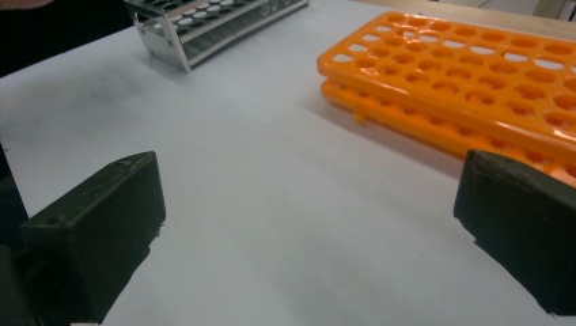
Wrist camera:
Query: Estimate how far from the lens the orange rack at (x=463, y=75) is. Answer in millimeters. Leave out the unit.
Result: 222
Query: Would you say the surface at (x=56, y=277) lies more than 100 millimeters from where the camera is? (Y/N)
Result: N
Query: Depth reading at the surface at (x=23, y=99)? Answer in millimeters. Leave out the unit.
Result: 382
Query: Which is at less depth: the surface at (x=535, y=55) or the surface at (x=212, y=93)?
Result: surface at (x=535, y=55)
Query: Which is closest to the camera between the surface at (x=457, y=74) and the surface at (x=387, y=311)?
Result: surface at (x=387, y=311)
